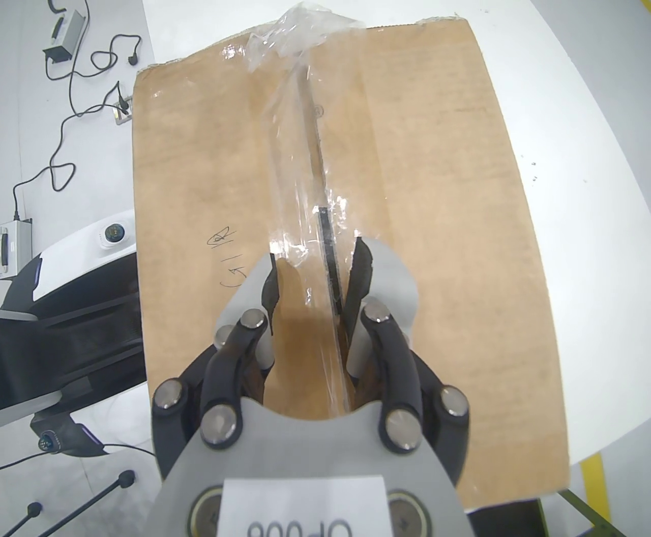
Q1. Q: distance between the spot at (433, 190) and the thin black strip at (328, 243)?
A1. Just about 2.7 inches.

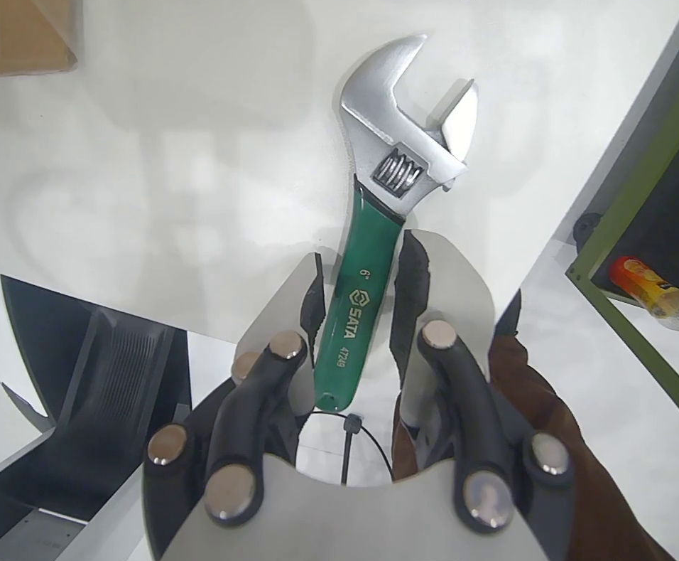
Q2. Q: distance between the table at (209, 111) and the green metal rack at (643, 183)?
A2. Just about 27.9 inches.

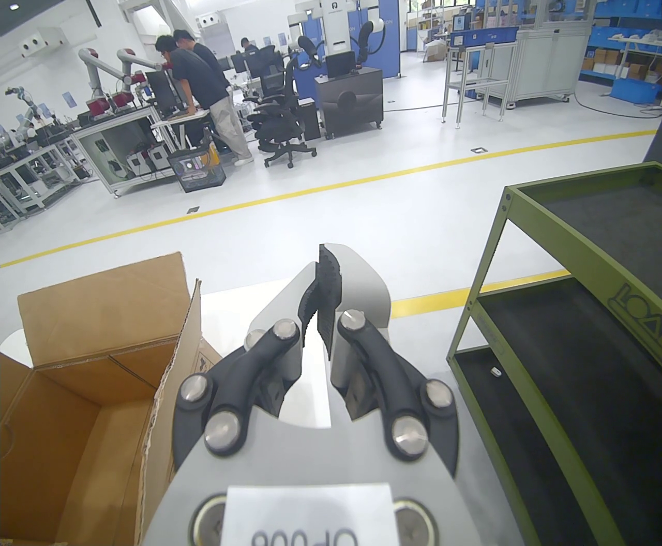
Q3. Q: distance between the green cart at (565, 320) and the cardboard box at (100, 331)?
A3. Just about 39.1 inches.

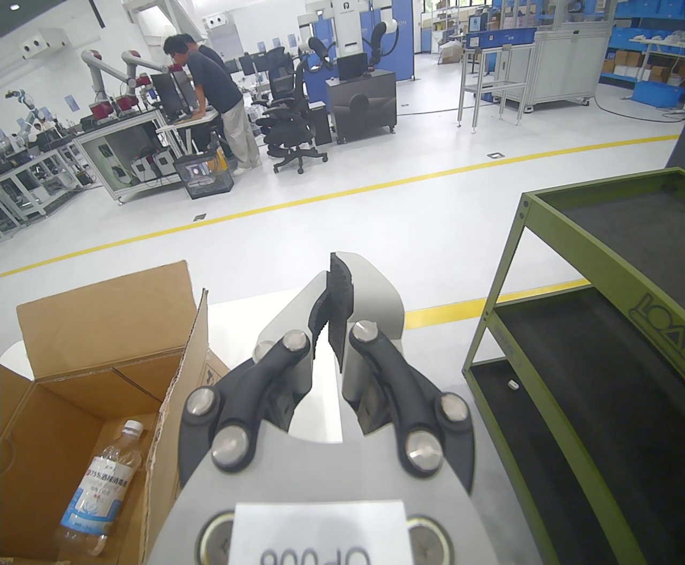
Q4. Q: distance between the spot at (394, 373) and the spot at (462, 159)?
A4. Just about 107.9 inches.

